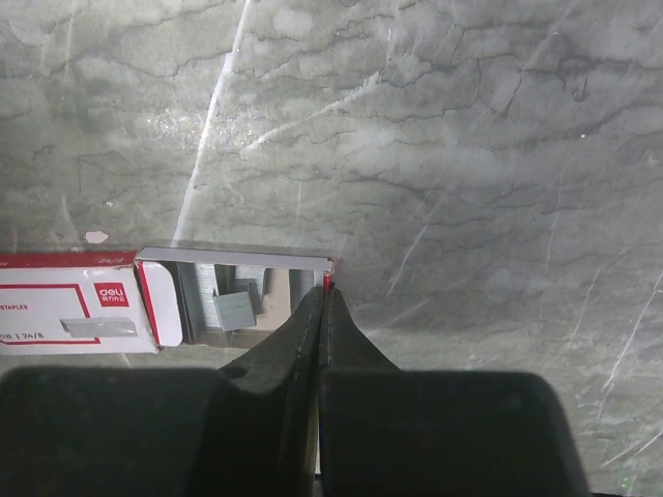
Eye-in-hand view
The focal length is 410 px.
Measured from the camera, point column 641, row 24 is four inches away.
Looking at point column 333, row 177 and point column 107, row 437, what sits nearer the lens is point column 107, row 437.
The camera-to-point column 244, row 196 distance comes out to five inches.
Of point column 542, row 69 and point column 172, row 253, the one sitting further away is point column 172, row 253.
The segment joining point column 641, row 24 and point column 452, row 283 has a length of four inches.
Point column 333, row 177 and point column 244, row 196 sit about one inch from each other.
